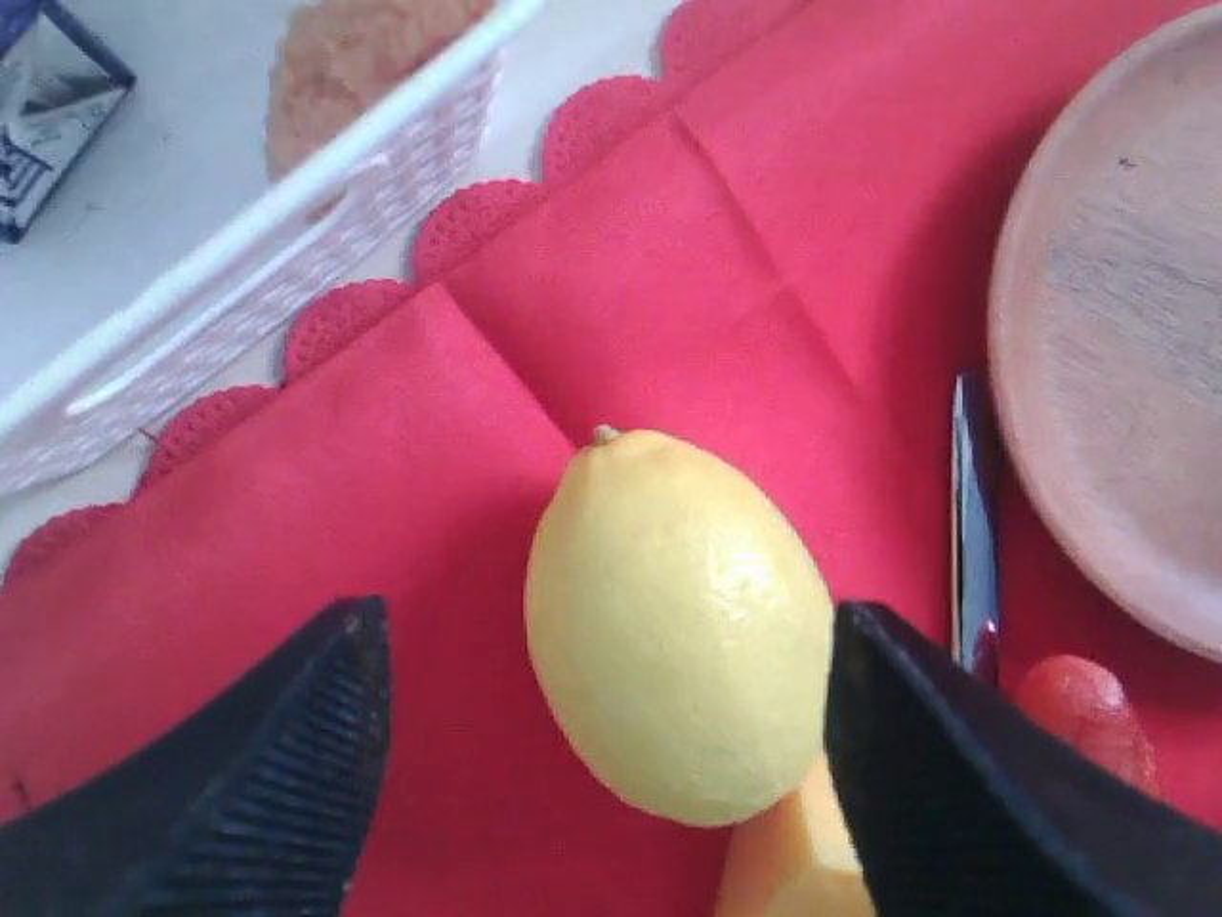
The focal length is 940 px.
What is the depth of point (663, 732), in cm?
15.5
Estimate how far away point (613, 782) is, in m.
0.17
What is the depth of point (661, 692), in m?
0.15
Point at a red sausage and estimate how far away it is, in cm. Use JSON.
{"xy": [1072, 696], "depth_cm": 18.9}
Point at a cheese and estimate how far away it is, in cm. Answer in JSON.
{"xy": [791, 860], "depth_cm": 17.2}
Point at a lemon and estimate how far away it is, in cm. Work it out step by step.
Location: (680, 602)
Edges: (659, 814), (695, 447)
Size in the image = √((695 − 659)² + (814 − 447)²) = 369 px
True size ≈ 6.4 cm
Depth = focal length × true size / size in the image = 940 × 6.4 / 369 = 16.3 cm
